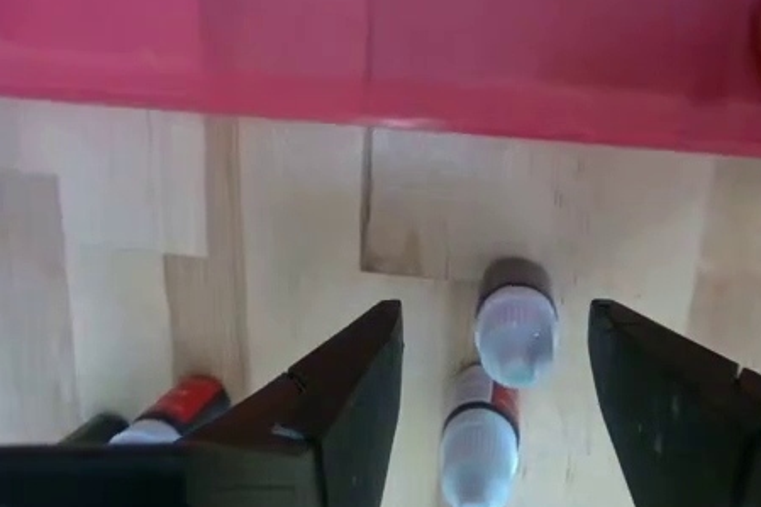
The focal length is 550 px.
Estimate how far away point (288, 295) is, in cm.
15.3
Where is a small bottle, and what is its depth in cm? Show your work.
Location: (482, 423)
Edges: (443, 446), (517, 446)
Apparent size = 517 - 443 = 74 px
Actual size ~ 1.6 cm
Depth = focal length * actual size / apparent size = 550 * 1.6 / 74 = 11.9 cm
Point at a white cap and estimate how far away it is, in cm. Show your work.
Location: (516, 333)
Edges: (507, 386), (524, 287)
Apparent size = sqrt((524 - 507)**2 + (386 - 287)**2) = 100 px
Actual size ~ 2.1 cm
Depth = focal length * actual size / apparent size = 550 * 2.1 / 100 = 11.6 cm
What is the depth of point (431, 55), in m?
0.136
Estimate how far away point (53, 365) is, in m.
0.167
